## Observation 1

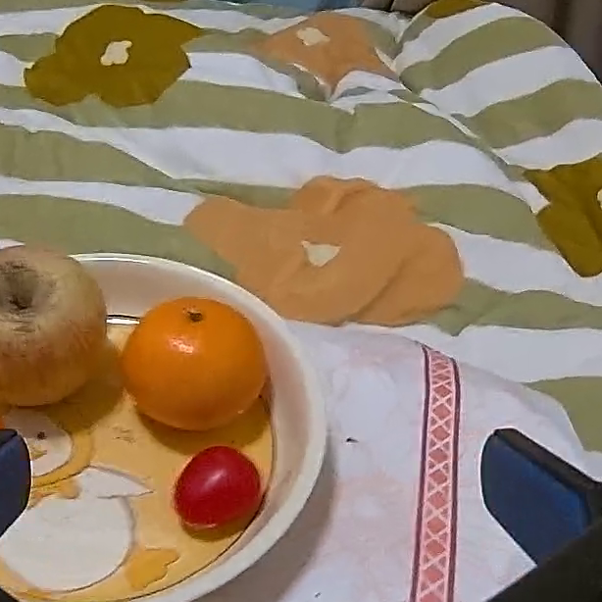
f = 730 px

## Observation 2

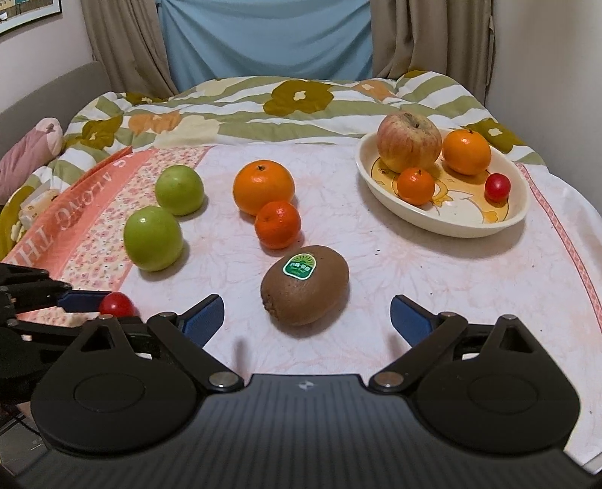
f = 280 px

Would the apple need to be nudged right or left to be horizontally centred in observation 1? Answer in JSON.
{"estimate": "right"}

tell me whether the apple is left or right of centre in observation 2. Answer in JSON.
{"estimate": "right"}

